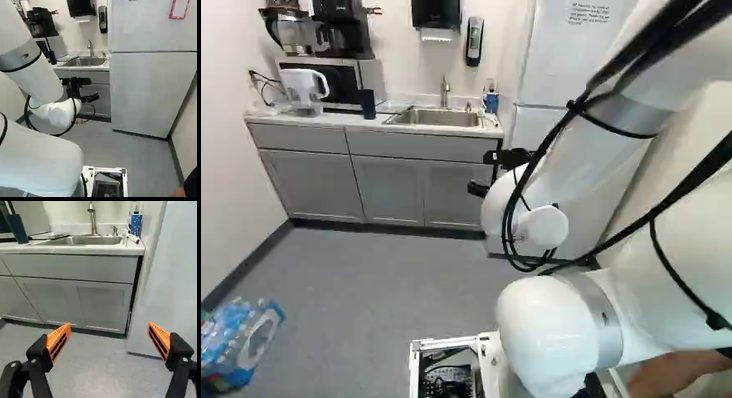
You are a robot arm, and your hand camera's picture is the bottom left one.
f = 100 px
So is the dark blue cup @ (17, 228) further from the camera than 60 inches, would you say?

No

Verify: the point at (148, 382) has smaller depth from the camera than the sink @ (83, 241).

Yes

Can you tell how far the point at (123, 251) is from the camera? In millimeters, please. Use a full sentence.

From the lens, the point at (123, 251) is about 503 millimeters away.

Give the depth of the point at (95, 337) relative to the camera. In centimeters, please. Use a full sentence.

The camera sees the point at (95, 337) at a depth of 96.2 centimeters.

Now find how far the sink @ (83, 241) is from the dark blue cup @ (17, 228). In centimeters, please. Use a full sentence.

A string stretched from the dark blue cup @ (17, 228) to the sink @ (83, 241) would measure 46.9 centimeters.

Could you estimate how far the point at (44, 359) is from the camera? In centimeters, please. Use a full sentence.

The distance between the lens and the point at (44, 359) is 11.4 centimeters.

